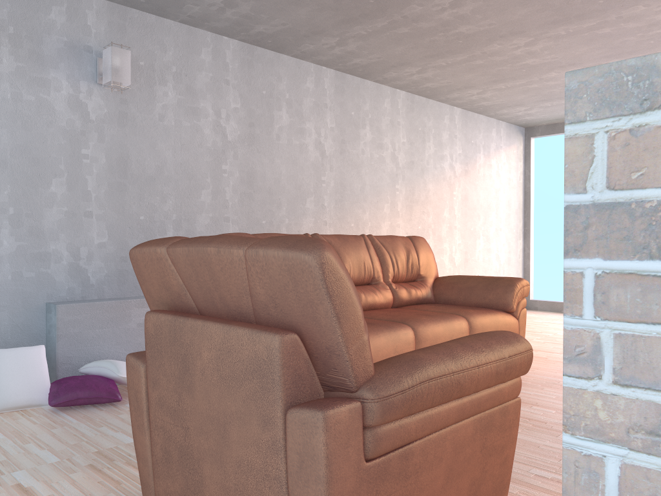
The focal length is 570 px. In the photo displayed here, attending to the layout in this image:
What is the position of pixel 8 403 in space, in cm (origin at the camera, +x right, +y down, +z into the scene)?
(-169, 82, 301)

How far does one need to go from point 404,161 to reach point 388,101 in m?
0.64

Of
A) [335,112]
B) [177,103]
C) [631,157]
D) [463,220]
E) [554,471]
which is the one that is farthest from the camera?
[463,220]

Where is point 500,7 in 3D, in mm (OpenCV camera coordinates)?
(1131, -1599, 3807)

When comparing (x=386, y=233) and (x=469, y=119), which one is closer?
(x=386, y=233)

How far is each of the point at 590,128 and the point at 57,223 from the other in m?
3.56

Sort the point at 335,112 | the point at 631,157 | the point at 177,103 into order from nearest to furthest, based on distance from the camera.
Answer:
the point at 631,157
the point at 177,103
the point at 335,112

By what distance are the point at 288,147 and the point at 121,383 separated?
235 centimetres

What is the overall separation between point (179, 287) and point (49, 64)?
8.39 ft

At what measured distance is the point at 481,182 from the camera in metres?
7.00

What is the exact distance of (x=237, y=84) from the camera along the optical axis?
4.44m

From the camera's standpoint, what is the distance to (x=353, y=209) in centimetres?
539

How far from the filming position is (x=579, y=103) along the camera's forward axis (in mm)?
505

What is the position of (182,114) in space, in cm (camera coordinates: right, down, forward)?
(-106, -96, 411)

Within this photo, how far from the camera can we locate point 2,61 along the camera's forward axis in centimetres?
329

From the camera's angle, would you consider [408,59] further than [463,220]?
No

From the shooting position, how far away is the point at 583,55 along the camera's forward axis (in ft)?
15.7

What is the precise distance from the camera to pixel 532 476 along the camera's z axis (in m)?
2.21

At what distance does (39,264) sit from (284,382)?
2.73m

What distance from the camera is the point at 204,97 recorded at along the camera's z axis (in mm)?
4237

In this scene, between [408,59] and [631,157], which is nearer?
[631,157]

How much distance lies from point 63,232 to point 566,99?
355 centimetres

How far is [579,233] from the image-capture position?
0.51 meters
